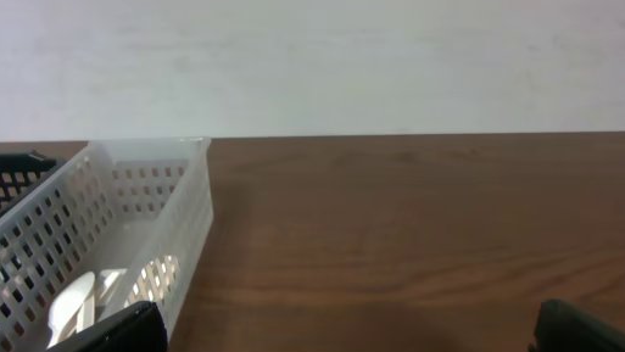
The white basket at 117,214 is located 15.7 inches from the end effector's fingertips.
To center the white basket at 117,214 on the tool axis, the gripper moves 9.4 inches left and 5.0 inches down.
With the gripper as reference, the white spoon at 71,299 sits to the left.
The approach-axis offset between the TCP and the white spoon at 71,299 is 6.7 inches.
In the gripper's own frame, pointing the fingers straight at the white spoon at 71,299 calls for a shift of 8.4 inches left and 5.3 inches down.
